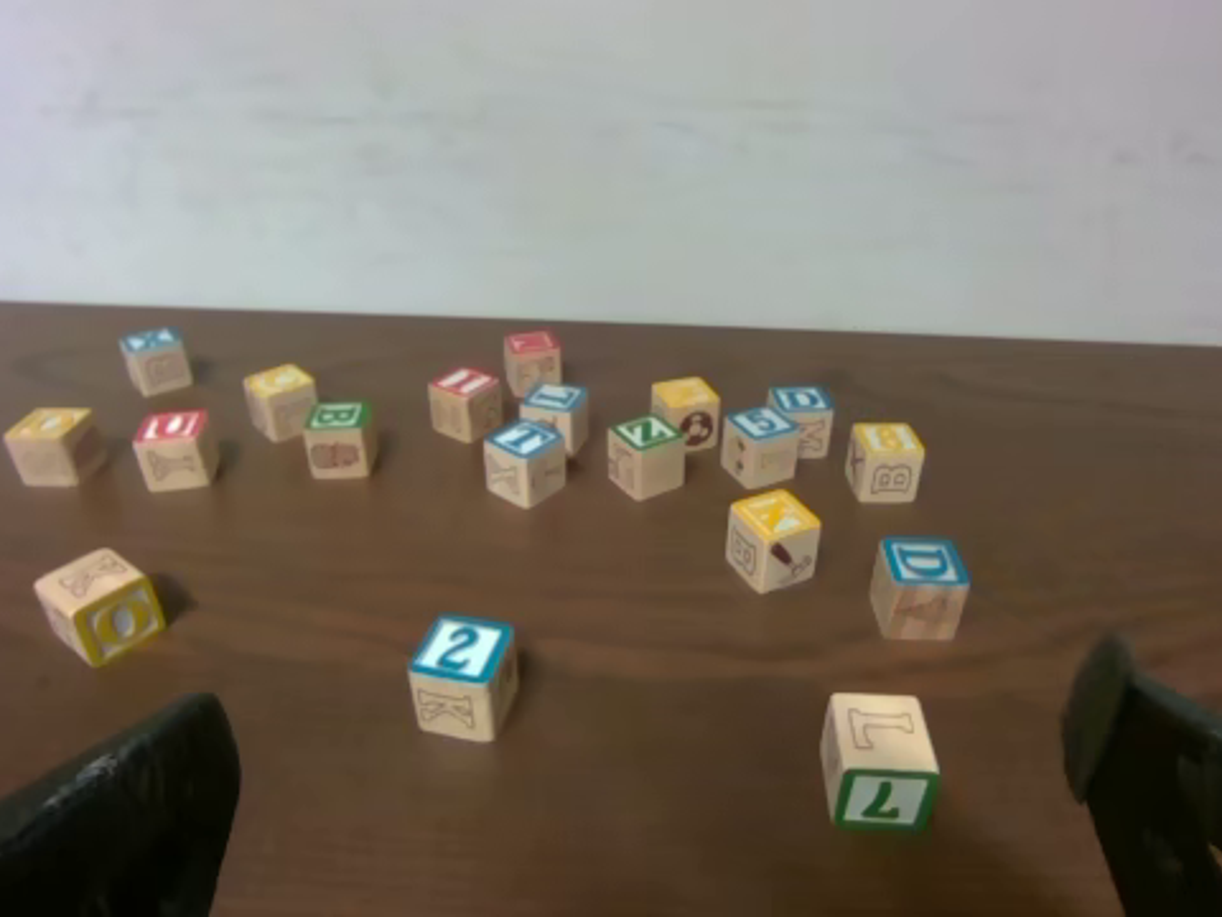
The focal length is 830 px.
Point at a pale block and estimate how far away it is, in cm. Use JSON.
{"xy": [882, 773], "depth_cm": 25.3}
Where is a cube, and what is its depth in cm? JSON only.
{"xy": [95, 594], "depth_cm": 31.2}
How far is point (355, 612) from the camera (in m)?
0.35
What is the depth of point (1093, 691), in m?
0.09
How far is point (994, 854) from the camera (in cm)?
26.1
